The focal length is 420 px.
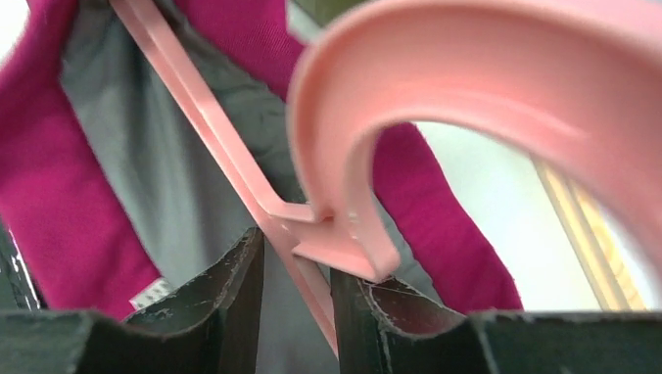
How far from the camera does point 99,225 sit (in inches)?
5.81

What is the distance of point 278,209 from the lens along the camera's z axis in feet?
0.439

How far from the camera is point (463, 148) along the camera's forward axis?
1.593 feet

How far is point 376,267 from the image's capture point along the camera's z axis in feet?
0.344

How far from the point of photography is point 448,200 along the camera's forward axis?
0.550 ft

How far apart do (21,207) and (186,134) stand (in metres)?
0.062

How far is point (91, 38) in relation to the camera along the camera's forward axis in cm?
14.7

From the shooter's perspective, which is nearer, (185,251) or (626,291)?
(185,251)

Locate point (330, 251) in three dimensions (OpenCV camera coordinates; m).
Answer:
(0.000, 0.019, 0.124)

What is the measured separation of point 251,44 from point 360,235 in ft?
0.256

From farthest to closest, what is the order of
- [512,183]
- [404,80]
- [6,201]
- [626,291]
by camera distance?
1. [512,183]
2. [626,291]
3. [6,201]
4. [404,80]

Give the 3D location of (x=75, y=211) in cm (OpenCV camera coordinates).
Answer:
(-9.2, 0.9, 14.5)

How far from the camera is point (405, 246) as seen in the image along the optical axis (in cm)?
16.4

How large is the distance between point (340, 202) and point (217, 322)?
4.9 centimetres

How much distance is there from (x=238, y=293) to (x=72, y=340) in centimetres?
5.5

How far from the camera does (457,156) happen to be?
482 mm

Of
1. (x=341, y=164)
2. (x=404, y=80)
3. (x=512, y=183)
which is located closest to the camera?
(x=404, y=80)

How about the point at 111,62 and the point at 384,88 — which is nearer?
the point at 384,88

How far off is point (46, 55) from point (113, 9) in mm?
28

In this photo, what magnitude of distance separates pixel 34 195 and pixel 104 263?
0.034 metres

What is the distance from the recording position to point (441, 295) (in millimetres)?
166

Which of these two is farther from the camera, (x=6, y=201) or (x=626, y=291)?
(x=626, y=291)

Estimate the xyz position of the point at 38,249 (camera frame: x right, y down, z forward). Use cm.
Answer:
(-10.1, 2.2, 13.8)
